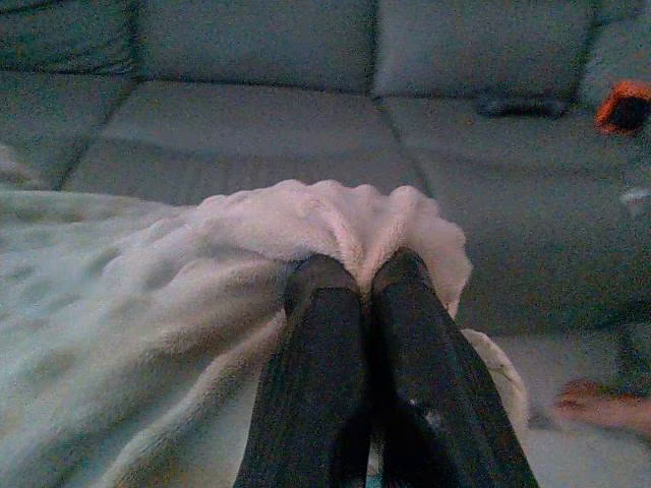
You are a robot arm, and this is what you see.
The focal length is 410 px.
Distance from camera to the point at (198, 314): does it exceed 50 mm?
yep
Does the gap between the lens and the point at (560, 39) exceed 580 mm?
yep
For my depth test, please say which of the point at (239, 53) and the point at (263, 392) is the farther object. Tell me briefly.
The point at (239, 53), it's more distant.
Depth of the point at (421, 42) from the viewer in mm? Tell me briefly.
Close to 953 mm.
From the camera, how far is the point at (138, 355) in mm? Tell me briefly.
Close to 87 mm.
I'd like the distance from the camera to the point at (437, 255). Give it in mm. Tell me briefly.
Approximately 112 mm.
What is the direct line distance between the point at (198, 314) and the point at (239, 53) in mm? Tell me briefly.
My estimate is 942 mm.
